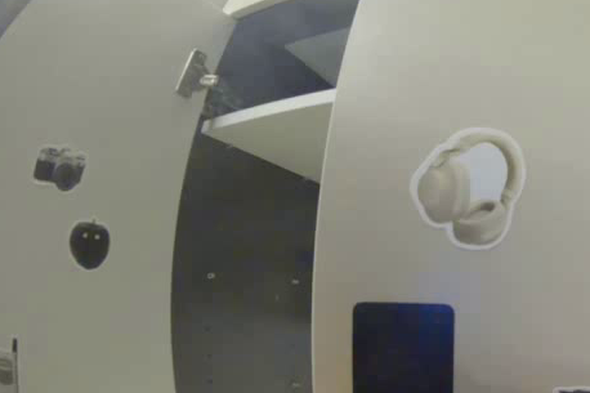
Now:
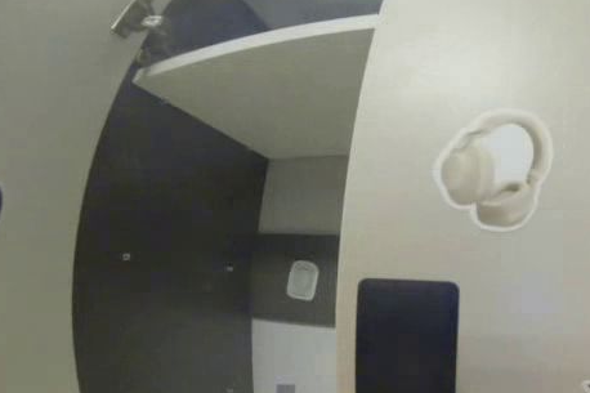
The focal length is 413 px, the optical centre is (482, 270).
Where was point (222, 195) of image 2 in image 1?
[287, 221]
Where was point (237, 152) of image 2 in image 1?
[298, 184]
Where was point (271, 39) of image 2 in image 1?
[316, 102]
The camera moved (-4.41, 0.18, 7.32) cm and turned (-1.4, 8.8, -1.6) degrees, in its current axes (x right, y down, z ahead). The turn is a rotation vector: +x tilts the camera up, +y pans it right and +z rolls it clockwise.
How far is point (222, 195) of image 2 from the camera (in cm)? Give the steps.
Same point in image 1: (287, 221)
Lens distortion: too large to triangulate
Estimated depth ≈ 41.8 cm
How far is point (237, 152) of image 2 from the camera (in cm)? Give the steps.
Same point in image 1: (298, 184)
Lens distortion: too large to triangulate
Estimated depth ≈ 43.1 cm
